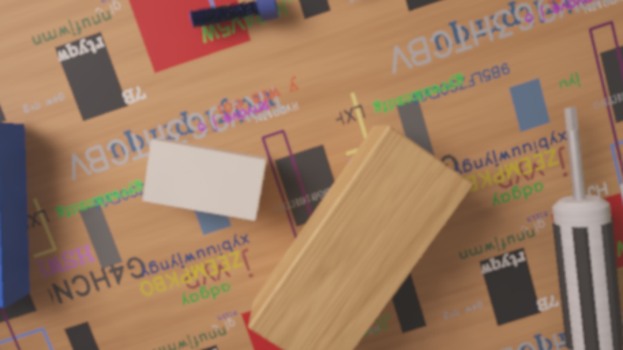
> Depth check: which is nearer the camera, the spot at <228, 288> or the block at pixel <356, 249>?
block at pixel <356, 249>
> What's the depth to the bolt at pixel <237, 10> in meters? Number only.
0.195
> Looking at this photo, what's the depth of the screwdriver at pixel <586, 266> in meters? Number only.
0.201
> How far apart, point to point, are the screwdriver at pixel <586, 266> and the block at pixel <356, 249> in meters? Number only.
0.103
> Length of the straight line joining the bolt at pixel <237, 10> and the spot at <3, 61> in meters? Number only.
0.109
